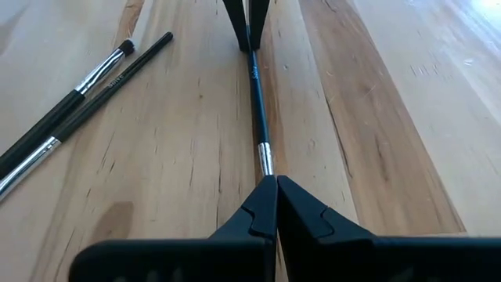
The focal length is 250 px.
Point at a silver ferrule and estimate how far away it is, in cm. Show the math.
Location: (103, 69)
Opposite edges: (80, 93), (122, 50)
Span in pixels = √((122 − 80)² + (93 − 50)²) = 60 px
Physical span ≈ 4.0 cm
Depth = focal length × physical span / span in pixels = 250 × 4.0 / 60 = 16.7 cm
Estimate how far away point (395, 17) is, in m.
0.191
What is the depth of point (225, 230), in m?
0.061
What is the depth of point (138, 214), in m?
0.115
